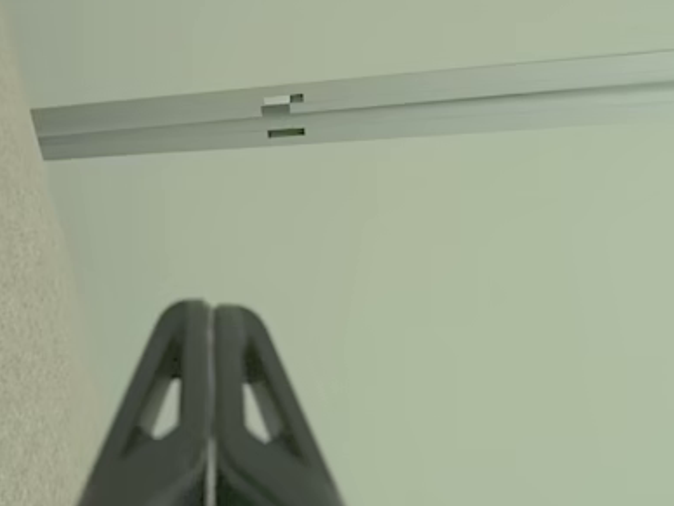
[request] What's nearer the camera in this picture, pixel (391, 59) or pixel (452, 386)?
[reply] pixel (391, 59)
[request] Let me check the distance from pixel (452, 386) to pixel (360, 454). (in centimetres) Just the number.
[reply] 15.4
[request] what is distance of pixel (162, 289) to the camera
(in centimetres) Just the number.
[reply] 89.2
